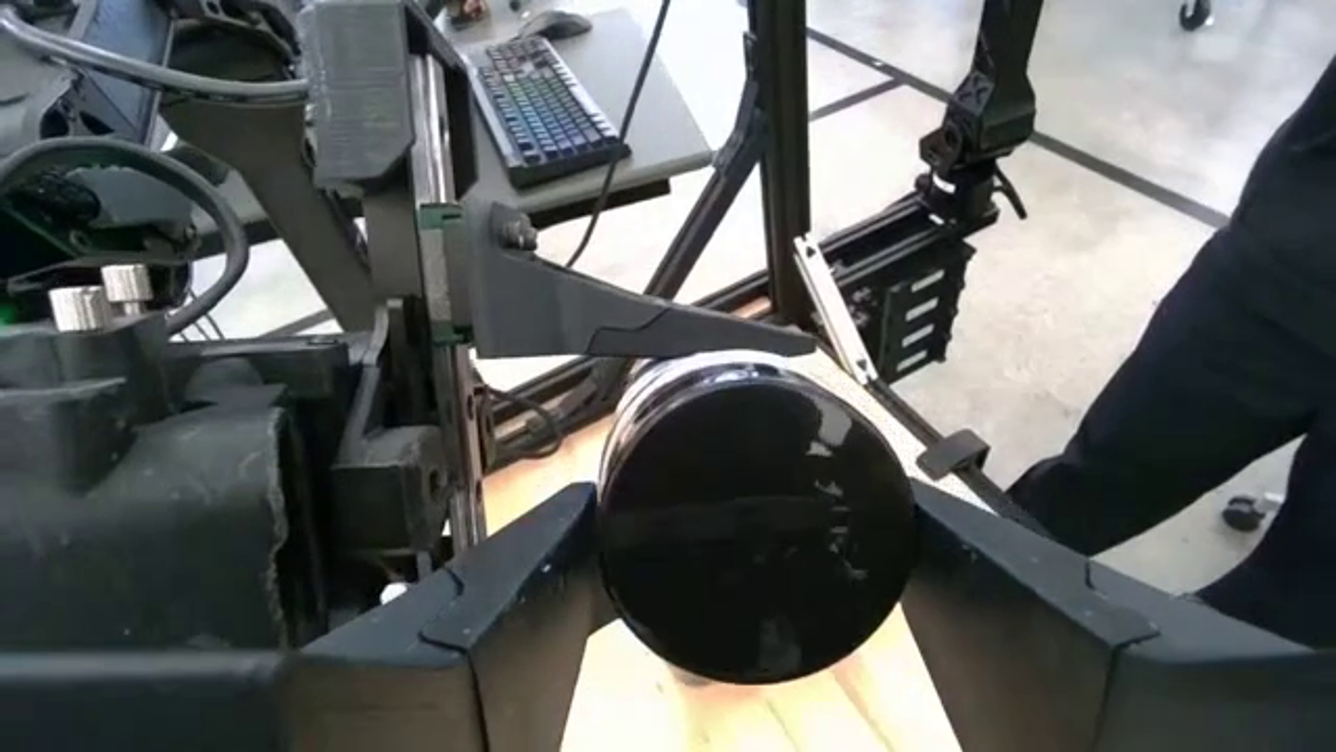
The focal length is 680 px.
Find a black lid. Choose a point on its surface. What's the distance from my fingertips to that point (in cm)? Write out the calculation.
Where the fingertips would meet: at (736, 501), depth ≈ 11.0 cm
Black lid: at (756, 521), depth ≈ 9.1 cm
Ahead = object depth − fingertip depth = 9.1 − 11.0 = -1.9 cm
Right of the fingertips ≈ 0.1 cm
Down from the fingertips ≈ -0.1 cm
Straight-line distance = √(ahead² + right² + down²) = √((-1.9)² + 0.1² + (-0.1)²) = 1.9 cm
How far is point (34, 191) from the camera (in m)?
0.143
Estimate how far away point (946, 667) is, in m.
0.087
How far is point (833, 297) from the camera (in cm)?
64.3
